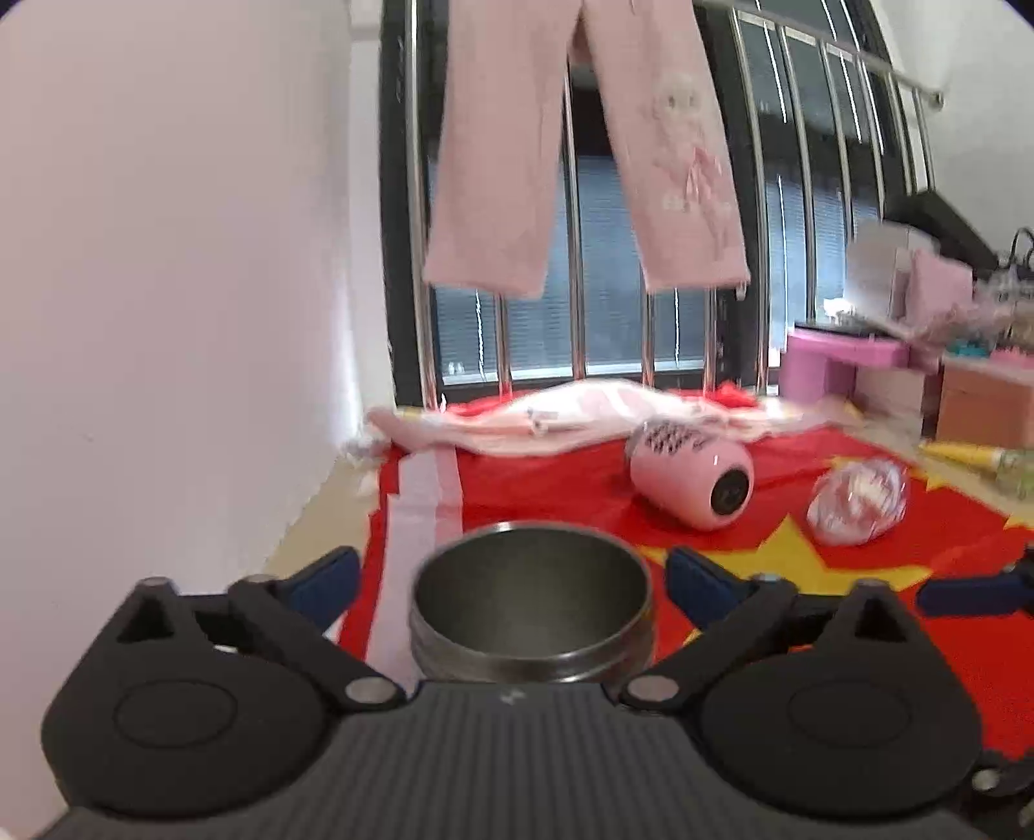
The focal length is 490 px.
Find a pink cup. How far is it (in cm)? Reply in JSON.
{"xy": [695, 473], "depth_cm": 36.5}
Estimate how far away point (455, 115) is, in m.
0.615
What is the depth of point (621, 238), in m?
0.780
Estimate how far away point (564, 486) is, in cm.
47.2
